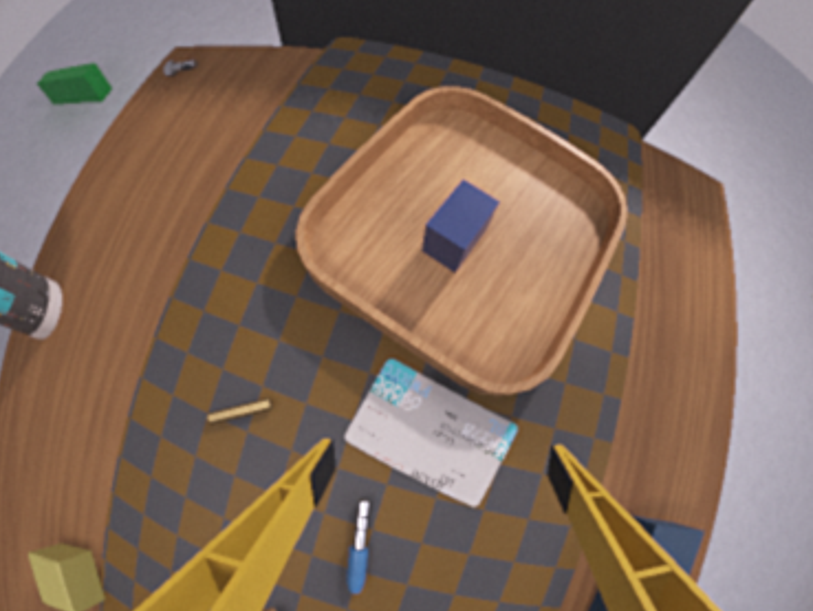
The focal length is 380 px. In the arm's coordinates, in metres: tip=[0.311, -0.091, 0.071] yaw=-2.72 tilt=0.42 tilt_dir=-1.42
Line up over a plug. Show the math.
Plug: pixel (358, 550)
Going straight down, the gripper lands at: (421, 440)
Gap right in the picture: about -0.034 m
Gap up in the picture: about -0.065 m
Picture right, in the arm's axes = (cos(yaw), sin(yaw)) = (cos(-2.72), sin(-2.72)) = (-0.912, -0.409)
Picture up, in the arm's axes = (-sin(yaw), cos(yaw)) = (0.409, -0.912)
Move = gap right * picture right + gap up * picture up = -0.034 * (-0.912, -0.409) + (-0.065) * (0.409, -0.912) = (0.004, 0.073) m
Goal = tip + move = (0.311, -0.091) + (0.004, 0.073) = (0.315, -0.018) m
Distance to move = sqrt(0.004^2 + 0.073^2) = 0.073 m
Lined up before the move (within 0.02 m)? 0.073 >= 0.02, so no
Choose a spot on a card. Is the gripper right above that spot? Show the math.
Card: pixel (430, 433)
Going straight down, the gripper lands at: (421, 440)
Gap right in the picture: about 0.005 m
Gap up in the picture: about 0.004 m
Picture right, in the arm's axes = (cos(yaw), sin(yaw)) = (cos(-2.72), sin(-2.72)) = (-0.912, -0.409)
Picture up, in the arm's axes = (-sin(yaw), cos(yaw)) = (0.409, -0.912)
Move = gap right * picture right + gap up * picture up = 0.005 * (-0.912, -0.409) + 0.004 * (0.409, -0.912) = (-0.003, -0.006) m
Goal = tip + move = (0.311, -0.091) + (-0.003, -0.006) = (0.308, -0.097) m
Distance to move = sqrt((-0.003)^2 + (-0.006)^2) = 0.007 m
Lined up (within 0.02 m)? 0.007 < 0.02, so yes
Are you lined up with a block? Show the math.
Block: pixel (459, 226)
Going straight down, the gripper lands at: (421, 440)
Gap right in the picture: about 0.014 m
Gap up in the picture: about 0.113 m
Picture right, in the arm's axes = (cos(yaw), sin(yaw)) = (cos(-2.72), sin(-2.72)) = (-0.912, -0.409)
Picture up, in the arm's axes = (-sin(yaw), cos(yaw)) = (0.409, -0.912)
Move = gap right * picture right + gap up * picture up = 0.014 * (-0.912, -0.409) + 0.113 * (0.409, -0.912) = (0.033, -0.109) m
Goal = tip + move = (0.311, -0.091) + (0.033, -0.109) = (0.344, -0.200) m
Distance to move = sqrt(0.033^2 + (-0.109)^2) = 0.114 m
Lined up (within 0.02 m)? 0.114 >= 0.02, so no
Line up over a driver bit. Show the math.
Driver bit: pixel (241, 411)
Going straight down, the gripper lands at: (421, 440)
Gap right in the picture: about -0.105 m
Gap up in the picture: about 0.009 m
Picture right, in the arm's axes = (cos(yaw), sin(yaw)) = (cos(-2.72), sin(-2.72)) = (-0.912, -0.409)
Picture up, in the arm's axes = (-sin(yaw), cos(yaw)) = (0.409, -0.912)
Move = gap right * picture right + gap up * picture up = -0.105 * (-0.912, -0.409) + 0.009 * (0.409, -0.912) = (0.099, 0.035) m
Goal = tip + move = (0.311, -0.091) + (0.099, 0.035) = (0.410, -0.056) m
Distance to move = sqrt(0.099^2 + 0.035^2) = 0.105 m
Lined up before the move (within 0.02 m)? 0.105 >= 0.02, so no
